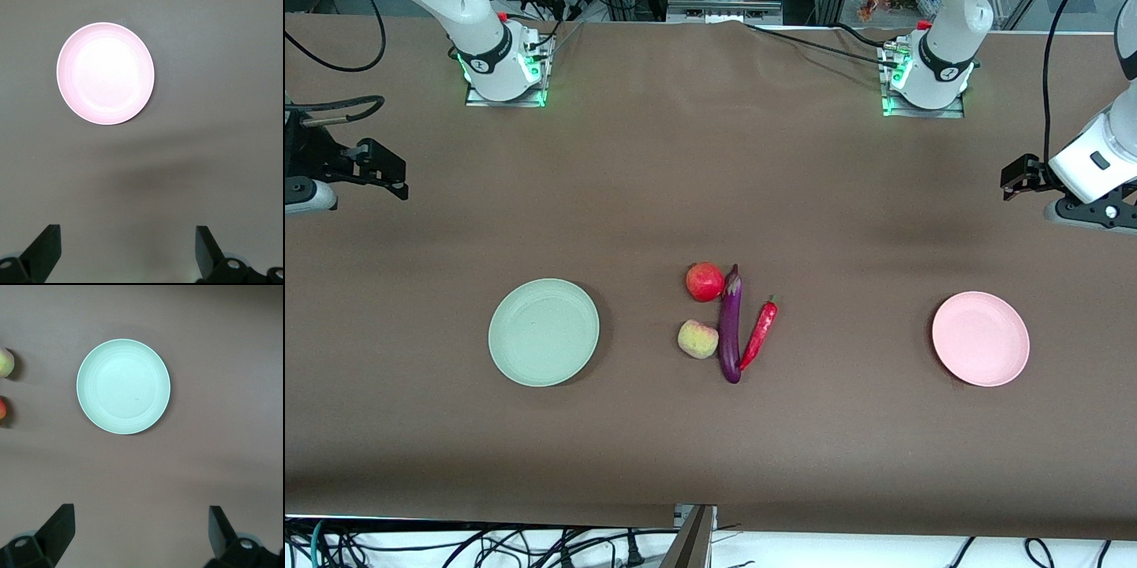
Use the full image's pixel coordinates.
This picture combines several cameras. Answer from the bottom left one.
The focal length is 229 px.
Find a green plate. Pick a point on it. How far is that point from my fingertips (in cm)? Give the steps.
Where the fingertips would meet: at (143, 510), depth ≈ 16.4 cm
Green plate: at (123, 385), depth ≈ 56.7 cm
Forward = object depth − fingertip depth = 56.7 − 16.4 = 40.3 cm
Right of the fingertips ≈ -7.7 cm
Down from the fingertips ≈ -16.4 cm
Total distance = √(forward² + right² + down²) = √(40.3² + (-7.7)² + (-16.4)²) = 44.2 cm
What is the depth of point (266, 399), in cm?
56.8
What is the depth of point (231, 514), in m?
0.61
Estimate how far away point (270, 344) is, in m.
0.55
